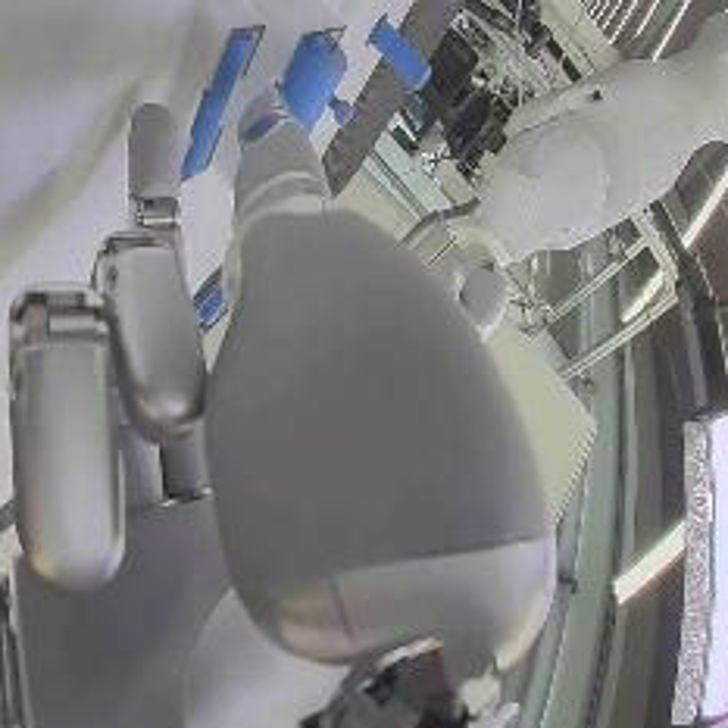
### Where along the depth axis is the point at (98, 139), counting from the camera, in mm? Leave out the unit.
95

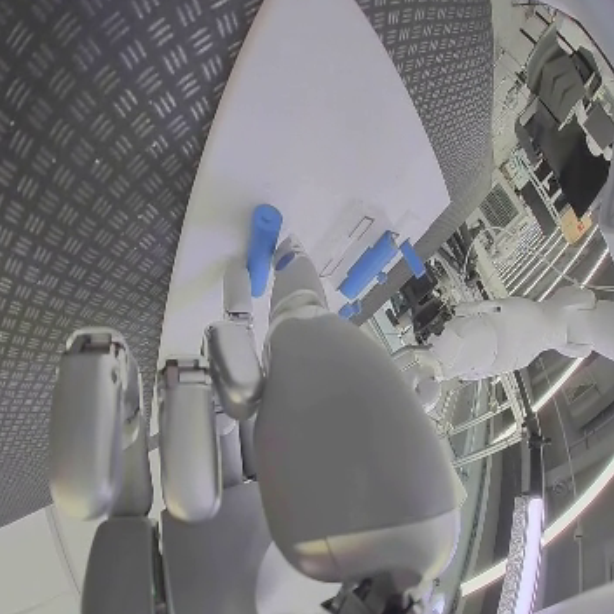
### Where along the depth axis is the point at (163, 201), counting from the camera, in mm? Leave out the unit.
79

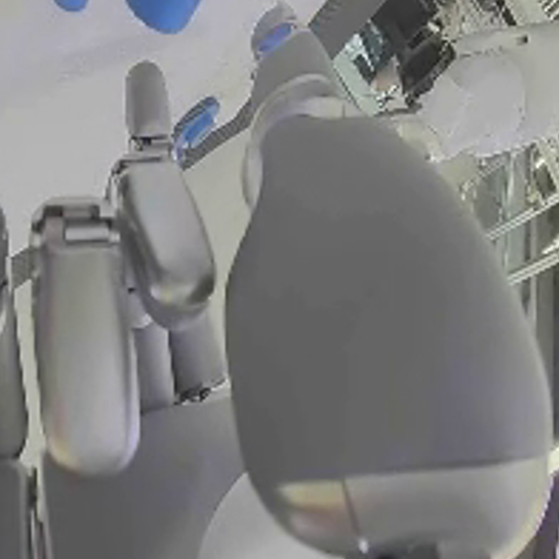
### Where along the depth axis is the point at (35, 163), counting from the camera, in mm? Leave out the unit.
206

